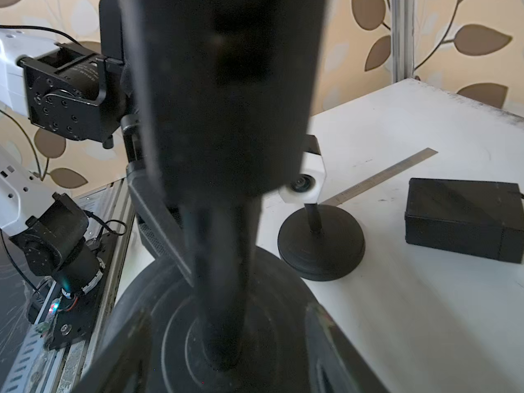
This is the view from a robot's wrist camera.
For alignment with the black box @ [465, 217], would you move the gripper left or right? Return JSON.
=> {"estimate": "right"}
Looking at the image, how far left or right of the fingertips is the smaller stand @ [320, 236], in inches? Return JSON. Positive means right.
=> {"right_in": 5.0}
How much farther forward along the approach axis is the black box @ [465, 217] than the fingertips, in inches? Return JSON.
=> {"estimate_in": 7.1}
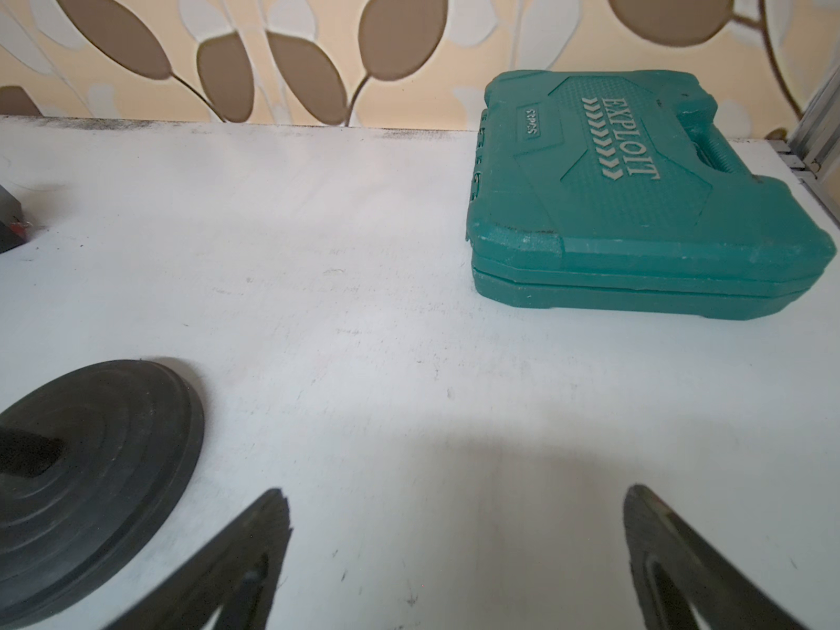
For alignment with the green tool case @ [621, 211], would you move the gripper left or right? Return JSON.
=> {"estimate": "right"}
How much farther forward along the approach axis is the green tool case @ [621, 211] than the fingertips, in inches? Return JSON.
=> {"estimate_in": 5.6}
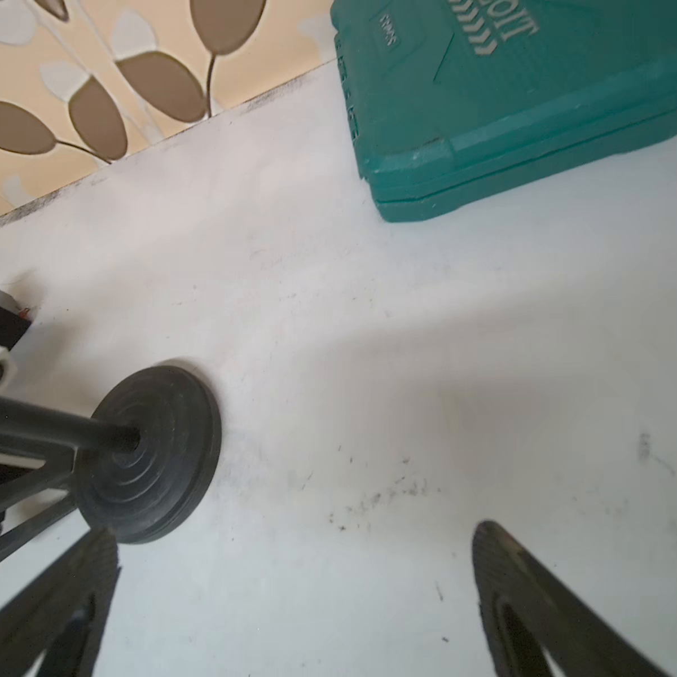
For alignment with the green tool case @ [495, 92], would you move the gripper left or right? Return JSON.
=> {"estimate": "right"}
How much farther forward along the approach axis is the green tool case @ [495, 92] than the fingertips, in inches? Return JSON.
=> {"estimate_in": 7.4}
